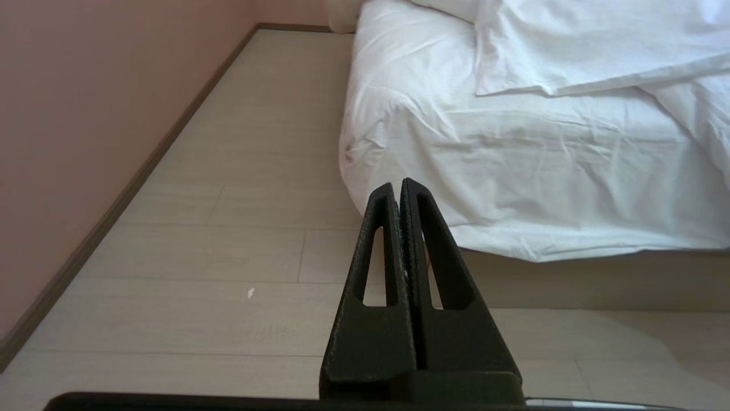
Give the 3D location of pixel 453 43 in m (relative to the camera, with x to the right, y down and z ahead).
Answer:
(0.152, -0.290, 0.648)

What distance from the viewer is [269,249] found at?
40.17 inches

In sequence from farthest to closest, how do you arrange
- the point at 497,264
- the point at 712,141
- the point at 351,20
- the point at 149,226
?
the point at 351,20 → the point at 149,226 → the point at 497,264 → the point at 712,141

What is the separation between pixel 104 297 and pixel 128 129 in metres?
0.53

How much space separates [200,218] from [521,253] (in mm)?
890

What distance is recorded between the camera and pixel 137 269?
0.95m

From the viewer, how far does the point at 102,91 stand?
1013 mm

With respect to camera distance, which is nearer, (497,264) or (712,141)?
(712,141)

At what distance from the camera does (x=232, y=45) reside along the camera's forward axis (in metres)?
2.02

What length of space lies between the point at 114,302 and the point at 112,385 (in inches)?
8.45

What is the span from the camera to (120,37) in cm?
107.7

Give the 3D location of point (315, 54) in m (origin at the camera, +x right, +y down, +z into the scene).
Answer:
(-0.306, -0.924, 2.208)

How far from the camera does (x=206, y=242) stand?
1.03m

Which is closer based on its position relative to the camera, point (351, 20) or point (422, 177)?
point (422, 177)

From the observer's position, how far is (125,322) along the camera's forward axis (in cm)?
84.1

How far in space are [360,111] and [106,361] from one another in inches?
29.41

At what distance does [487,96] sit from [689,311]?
846 mm

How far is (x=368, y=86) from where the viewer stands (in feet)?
1.89

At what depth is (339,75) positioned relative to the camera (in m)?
1.98

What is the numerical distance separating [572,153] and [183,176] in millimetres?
1152

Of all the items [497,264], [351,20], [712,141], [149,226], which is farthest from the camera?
[351,20]

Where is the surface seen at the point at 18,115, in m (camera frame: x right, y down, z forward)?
(-0.726, -0.195, 0.765)

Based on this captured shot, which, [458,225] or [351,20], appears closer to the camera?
[458,225]
